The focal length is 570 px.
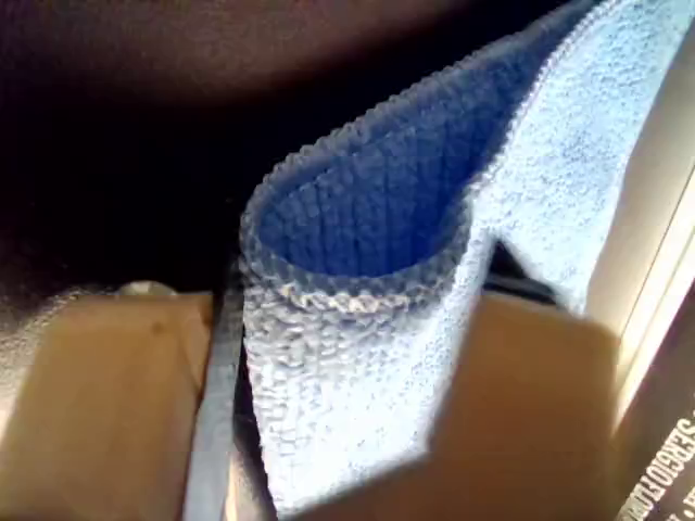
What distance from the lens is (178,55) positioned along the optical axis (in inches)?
4.48

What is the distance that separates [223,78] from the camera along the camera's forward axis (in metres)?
0.122

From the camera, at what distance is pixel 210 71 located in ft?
0.391

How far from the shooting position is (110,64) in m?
0.109

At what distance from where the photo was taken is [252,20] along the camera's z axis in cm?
11.9

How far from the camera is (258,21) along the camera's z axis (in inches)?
4.73

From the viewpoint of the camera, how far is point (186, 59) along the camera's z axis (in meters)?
0.115

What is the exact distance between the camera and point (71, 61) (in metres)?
0.105

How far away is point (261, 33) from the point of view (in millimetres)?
122
